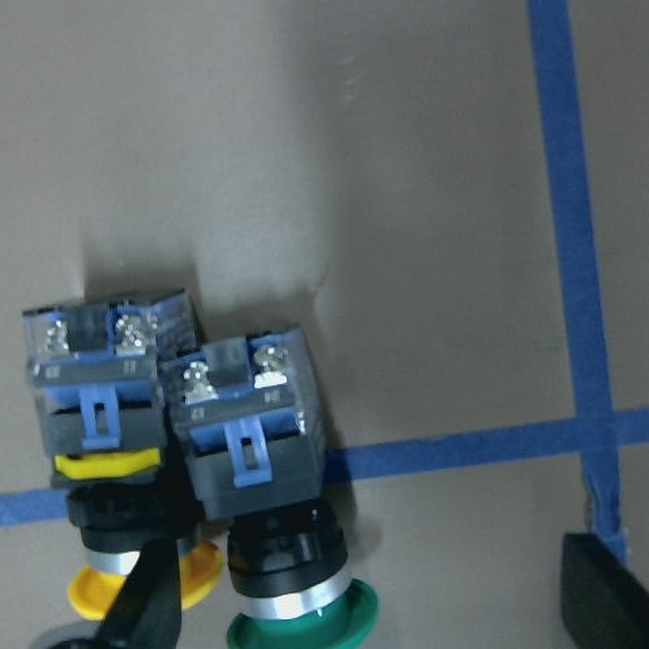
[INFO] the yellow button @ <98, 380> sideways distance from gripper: left: 6.1 cm
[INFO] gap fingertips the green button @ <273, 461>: 3.8 cm
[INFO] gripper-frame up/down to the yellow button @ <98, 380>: up: 4.8 cm
